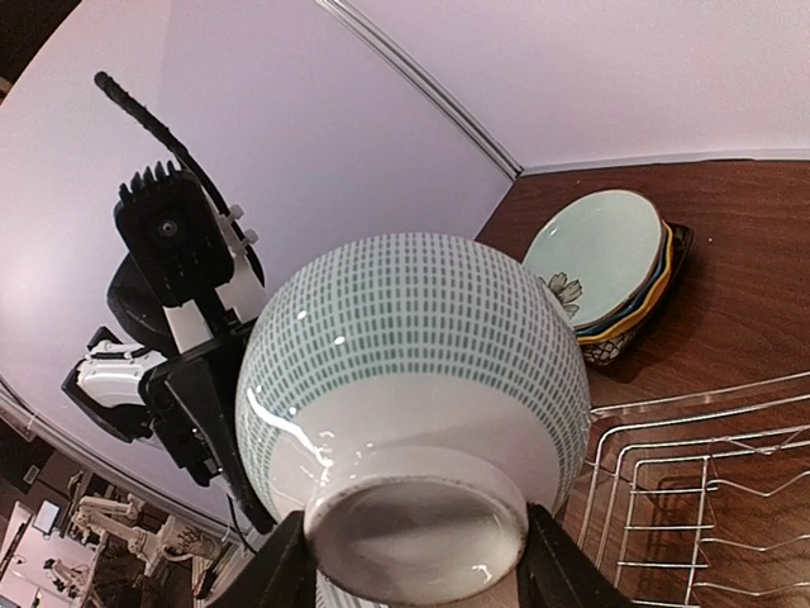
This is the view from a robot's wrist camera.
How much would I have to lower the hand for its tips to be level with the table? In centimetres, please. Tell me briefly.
The tips are 29 cm up.
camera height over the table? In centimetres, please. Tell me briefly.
The camera is at 36 cm.
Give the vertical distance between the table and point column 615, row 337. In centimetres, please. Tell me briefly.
It's 3 cm up.
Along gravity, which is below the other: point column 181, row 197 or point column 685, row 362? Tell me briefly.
It's point column 685, row 362.
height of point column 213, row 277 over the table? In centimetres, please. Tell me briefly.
Its height is 36 cm.
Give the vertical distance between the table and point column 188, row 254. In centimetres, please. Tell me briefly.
Its height is 37 cm.
